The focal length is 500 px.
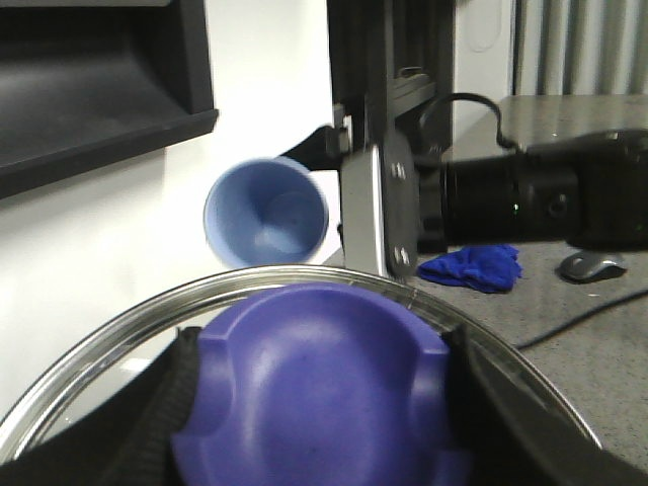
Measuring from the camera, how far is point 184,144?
548 millimetres

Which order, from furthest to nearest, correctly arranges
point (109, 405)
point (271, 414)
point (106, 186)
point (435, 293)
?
point (435, 293)
point (106, 186)
point (271, 414)
point (109, 405)

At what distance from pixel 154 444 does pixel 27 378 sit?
1.307 ft

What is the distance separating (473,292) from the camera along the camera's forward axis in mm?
760

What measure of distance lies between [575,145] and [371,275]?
0.163m

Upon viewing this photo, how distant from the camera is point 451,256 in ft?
2.724

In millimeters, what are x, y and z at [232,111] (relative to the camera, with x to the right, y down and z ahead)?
(-114, -136, 616)

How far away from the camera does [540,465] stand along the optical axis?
3.02 inches

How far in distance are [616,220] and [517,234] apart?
0.049m

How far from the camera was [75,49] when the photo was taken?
408 millimetres

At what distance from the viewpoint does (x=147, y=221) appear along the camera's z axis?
0.510 m

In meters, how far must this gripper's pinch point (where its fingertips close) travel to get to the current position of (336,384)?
0.012

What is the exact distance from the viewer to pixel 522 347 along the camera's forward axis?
0.631m

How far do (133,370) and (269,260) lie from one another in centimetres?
24.4

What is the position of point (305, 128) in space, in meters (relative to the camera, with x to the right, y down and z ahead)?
(-0.030, -0.148, 0.783)

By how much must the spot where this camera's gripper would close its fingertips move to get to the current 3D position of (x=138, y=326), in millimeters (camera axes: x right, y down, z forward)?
(-63, 2, 55)

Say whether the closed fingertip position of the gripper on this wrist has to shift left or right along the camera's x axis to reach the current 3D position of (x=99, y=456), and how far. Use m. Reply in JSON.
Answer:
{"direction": "left", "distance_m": 0.033}

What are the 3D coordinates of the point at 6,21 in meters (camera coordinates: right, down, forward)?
(-0.226, -0.143, 0.357)

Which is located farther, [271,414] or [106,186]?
[106,186]

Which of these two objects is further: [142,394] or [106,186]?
[106,186]

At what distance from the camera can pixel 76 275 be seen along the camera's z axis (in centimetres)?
43.8

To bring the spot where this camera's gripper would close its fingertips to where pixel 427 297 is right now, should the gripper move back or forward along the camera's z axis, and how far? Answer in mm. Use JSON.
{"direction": "forward", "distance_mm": 73}

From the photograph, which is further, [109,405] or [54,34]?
[54,34]

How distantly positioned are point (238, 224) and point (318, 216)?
5.6 cm

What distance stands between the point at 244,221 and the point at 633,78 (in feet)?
7.945

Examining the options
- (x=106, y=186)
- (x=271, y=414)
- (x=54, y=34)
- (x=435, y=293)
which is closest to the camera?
(x=271, y=414)

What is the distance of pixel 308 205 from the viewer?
13.09 inches
